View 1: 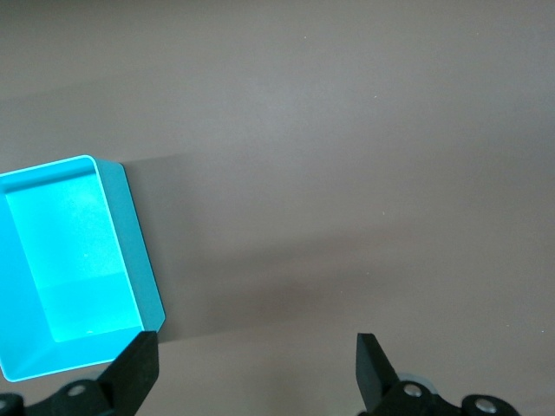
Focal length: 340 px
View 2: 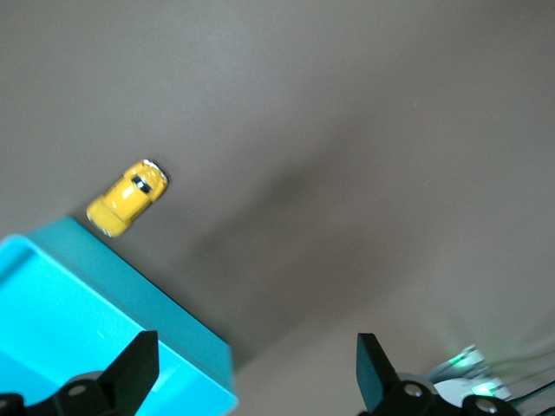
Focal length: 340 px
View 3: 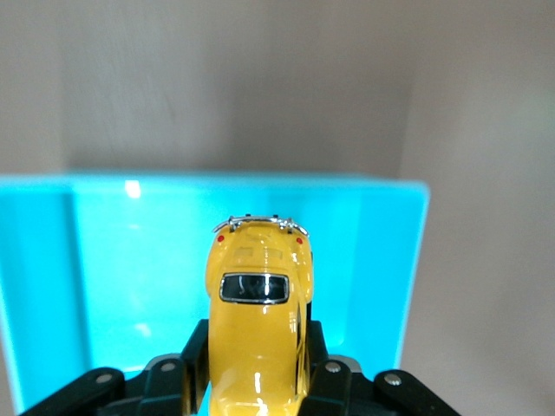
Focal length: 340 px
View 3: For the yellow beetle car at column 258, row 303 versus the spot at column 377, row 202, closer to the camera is the yellow beetle car at column 258, row 303.
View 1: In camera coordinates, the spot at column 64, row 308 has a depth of 63.4 centimetres.
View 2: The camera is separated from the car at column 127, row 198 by 39.9 centimetres.
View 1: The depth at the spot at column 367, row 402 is 12.7 centimetres.
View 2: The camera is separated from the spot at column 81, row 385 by 10.6 centimetres.
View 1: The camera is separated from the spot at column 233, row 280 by 61.3 centimetres.
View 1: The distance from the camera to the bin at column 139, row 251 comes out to 57.5 centimetres.
